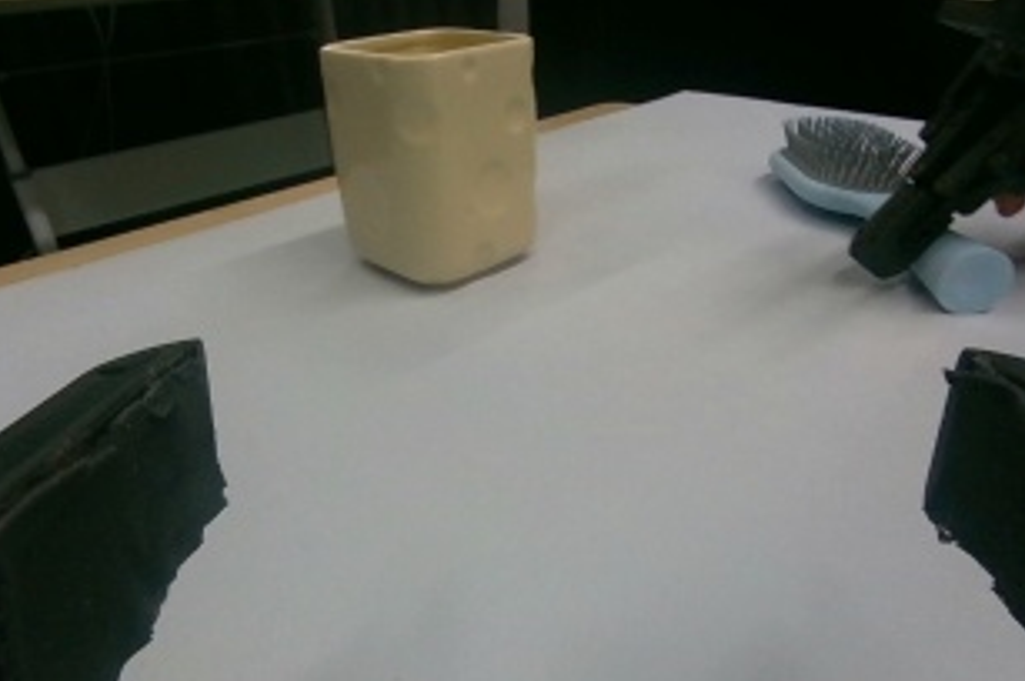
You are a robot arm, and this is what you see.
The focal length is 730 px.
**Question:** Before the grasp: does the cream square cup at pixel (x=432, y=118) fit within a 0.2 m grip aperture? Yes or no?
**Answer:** yes

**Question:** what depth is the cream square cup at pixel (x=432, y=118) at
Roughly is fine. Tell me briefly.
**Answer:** The depth is 0.32 m.

